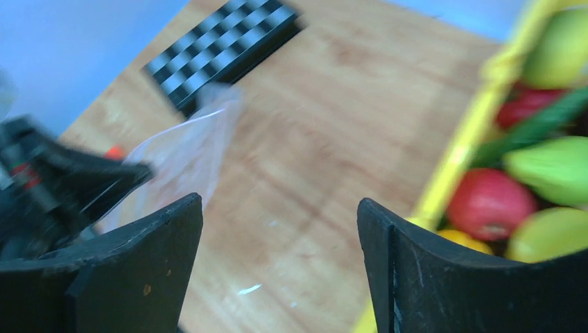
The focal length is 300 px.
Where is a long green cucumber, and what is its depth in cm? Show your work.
Location: (532, 131)
Endpoints: (525, 120), (538, 141)
Size in pixels = sqrt((538 - 525)**2 + (141 - 120)**2) = 25 px
True size ~ 2.6 cm
Distance = focal length * true size / size in pixels = 300 * 2.6 / 25 = 31.2 cm
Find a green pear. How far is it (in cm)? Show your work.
Location: (548, 166)
Endpoints: (545, 141), (545, 198)
Size in pixels = 198 - 141 = 57 px
True size ~ 5.9 cm
Distance = focal length * true size / size in pixels = 300 * 5.9 / 57 = 31.1 cm
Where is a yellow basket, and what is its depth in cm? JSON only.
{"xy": [500, 69], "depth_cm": 25.3}
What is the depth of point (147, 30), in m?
0.734
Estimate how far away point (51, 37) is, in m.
0.594
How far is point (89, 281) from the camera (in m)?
0.067
